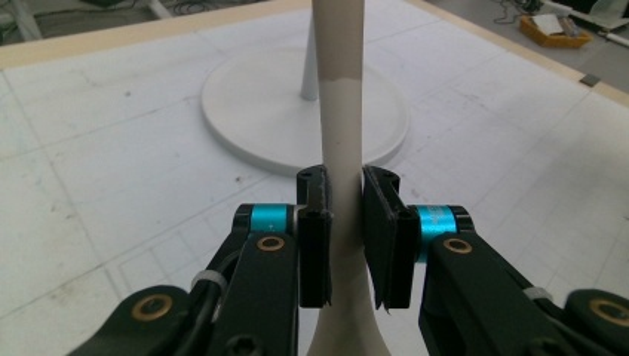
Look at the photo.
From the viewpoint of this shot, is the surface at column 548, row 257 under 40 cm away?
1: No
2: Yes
2
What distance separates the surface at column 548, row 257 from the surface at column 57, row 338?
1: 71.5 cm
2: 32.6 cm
2
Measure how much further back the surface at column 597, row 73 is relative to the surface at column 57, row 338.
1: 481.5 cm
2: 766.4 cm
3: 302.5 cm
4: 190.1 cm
4
